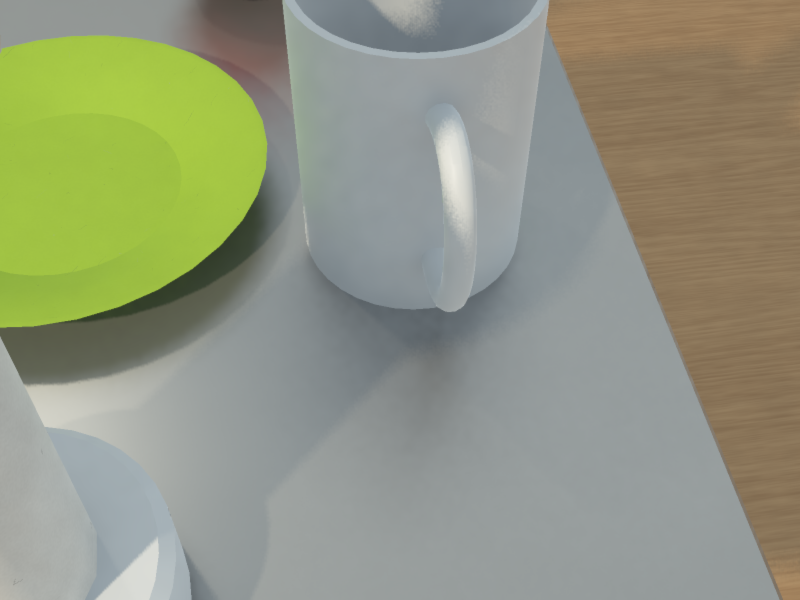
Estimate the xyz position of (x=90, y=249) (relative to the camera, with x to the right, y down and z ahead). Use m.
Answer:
(-0.120, -0.020, 0.388)

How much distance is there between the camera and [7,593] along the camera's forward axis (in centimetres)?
23.2

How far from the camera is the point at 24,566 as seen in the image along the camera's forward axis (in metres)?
0.232

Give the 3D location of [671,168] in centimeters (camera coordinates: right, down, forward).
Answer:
(37.4, -18.1, 138.6)

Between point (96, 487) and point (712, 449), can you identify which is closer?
point (96, 487)

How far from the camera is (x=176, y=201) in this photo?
0.405 m

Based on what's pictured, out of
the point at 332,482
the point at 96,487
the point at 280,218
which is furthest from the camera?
the point at 280,218

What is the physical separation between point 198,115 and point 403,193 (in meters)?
0.139

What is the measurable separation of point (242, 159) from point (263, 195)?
1.8cm

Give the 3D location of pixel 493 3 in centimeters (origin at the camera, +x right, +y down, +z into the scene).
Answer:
(3.3, -10.4, 35.4)

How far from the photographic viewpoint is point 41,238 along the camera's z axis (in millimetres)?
392

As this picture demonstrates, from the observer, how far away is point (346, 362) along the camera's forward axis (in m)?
0.359

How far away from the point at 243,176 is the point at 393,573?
171 mm

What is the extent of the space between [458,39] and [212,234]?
0.117m

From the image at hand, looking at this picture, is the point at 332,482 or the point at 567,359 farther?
the point at 567,359

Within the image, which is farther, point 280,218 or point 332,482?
point 280,218

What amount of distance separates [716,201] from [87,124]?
106.8 cm

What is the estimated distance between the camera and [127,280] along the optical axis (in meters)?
0.365

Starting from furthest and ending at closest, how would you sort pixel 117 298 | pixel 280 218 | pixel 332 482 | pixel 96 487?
pixel 280 218
pixel 117 298
pixel 332 482
pixel 96 487

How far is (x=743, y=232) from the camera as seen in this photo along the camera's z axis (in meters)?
1.308

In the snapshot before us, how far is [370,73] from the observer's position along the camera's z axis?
11.60 inches

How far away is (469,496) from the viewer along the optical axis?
32.4 centimetres

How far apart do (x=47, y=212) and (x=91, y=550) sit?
0.178m
